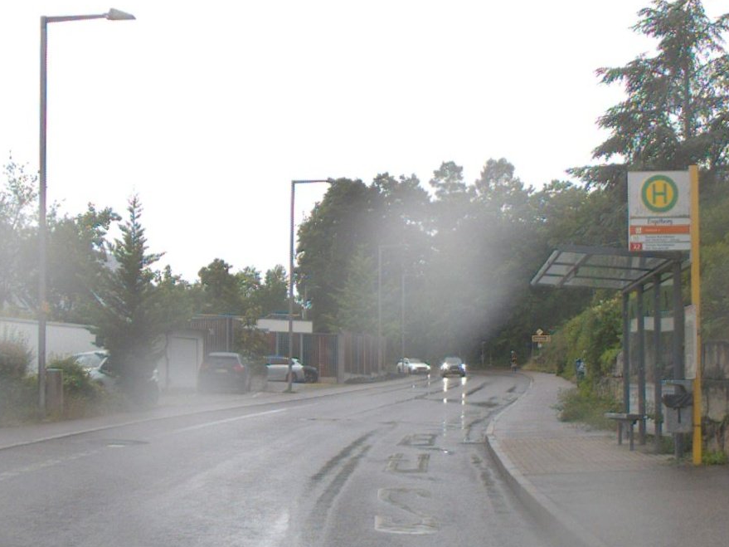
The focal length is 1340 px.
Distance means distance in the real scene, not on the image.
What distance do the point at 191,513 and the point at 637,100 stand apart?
4716 centimetres

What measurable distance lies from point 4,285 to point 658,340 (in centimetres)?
3116

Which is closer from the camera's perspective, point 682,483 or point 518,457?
point 682,483

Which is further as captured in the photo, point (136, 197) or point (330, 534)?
point (136, 197)

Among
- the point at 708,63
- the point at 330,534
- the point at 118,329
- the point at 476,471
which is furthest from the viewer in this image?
the point at 708,63

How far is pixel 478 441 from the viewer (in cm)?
2463

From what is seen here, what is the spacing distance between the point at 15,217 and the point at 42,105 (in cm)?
1989

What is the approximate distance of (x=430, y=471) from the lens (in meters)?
17.8

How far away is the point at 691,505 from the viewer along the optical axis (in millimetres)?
11648

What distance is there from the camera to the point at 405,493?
14957 millimetres

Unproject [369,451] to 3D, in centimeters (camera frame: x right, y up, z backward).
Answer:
(8, -265, -2080)

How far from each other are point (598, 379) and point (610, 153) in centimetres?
2411

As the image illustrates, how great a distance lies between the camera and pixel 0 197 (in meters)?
44.9

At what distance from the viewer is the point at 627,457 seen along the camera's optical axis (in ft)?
55.1

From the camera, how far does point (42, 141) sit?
27.6 m

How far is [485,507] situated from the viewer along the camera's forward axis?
13.5 meters

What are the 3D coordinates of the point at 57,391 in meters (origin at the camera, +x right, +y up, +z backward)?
(-6.62, -2.42, -28.54)

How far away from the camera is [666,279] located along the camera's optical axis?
19.6 metres

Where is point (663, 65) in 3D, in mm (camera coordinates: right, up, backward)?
(12522, 8268, -57299)

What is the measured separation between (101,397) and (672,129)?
110 feet

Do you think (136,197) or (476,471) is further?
(136,197)

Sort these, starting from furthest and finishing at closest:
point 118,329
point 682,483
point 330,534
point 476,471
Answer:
point 118,329 → point 476,471 → point 682,483 → point 330,534

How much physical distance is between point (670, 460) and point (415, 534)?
5.72 meters
